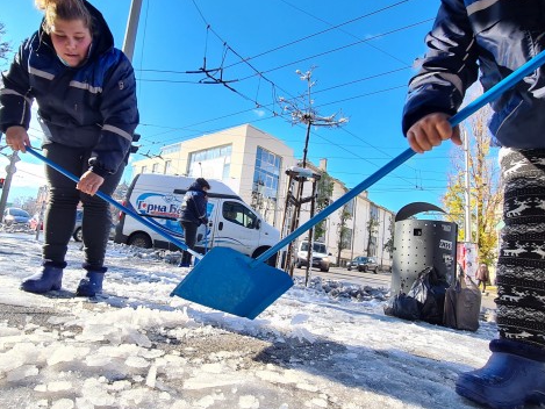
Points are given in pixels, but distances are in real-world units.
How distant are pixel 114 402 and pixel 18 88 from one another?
6.22ft

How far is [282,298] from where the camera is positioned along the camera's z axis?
3.28 m

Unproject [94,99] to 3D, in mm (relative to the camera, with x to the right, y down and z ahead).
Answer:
(-966, -569, 1909)

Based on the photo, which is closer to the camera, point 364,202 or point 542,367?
point 542,367

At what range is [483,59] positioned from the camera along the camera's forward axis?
140 cm

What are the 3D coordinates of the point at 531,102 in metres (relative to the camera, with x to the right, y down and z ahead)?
(0.79, -0.31, 1.18)

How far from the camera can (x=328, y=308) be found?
9.82 ft

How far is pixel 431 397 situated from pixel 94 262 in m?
1.75

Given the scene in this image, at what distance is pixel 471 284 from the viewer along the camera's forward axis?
3144mm

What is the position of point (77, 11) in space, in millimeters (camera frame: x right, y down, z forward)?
(-960, -948, 1720)

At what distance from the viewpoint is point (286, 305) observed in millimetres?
2776

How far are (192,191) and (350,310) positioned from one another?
4.00 meters

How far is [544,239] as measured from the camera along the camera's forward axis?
47.0 inches

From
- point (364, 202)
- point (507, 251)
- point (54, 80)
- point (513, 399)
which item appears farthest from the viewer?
point (364, 202)

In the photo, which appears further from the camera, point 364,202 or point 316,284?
point 364,202

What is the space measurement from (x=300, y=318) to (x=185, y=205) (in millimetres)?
4569

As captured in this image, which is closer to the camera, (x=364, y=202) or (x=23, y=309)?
(x=23, y=309)

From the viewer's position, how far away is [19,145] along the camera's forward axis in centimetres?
189

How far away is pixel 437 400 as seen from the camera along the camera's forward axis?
3.59 ft

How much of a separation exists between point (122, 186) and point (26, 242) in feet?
111

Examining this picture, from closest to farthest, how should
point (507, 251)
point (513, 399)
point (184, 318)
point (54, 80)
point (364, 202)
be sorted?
point (513, 399), point (507, 251), point (184, 318), point (54, 80), point (364, 202)

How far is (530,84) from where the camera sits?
47.4 inches

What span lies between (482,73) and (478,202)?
813 inches
